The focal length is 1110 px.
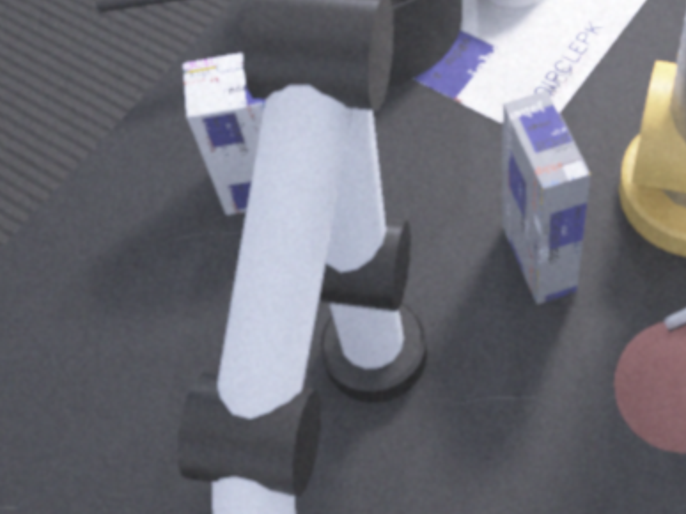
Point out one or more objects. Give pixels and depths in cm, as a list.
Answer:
- box [543,195]: 85.0 cm
- ball [683,387]: 52.8 cm

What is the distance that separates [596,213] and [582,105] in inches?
5.08

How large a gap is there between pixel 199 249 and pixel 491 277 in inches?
11.14

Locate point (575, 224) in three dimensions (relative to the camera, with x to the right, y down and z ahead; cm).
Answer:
(18.9, -2.7, 90.1)

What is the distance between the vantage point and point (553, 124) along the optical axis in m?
0.870

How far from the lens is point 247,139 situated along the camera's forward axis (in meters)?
0.997

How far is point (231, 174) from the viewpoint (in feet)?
3.410

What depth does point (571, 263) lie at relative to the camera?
37.63 inches

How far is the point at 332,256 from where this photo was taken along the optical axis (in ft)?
2.641

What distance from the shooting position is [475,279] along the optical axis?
3.363ft

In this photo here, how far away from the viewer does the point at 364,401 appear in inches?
38.25

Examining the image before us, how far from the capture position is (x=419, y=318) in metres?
1.012

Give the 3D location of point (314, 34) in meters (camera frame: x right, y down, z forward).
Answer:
(-0.016, -0.128, 0.641)
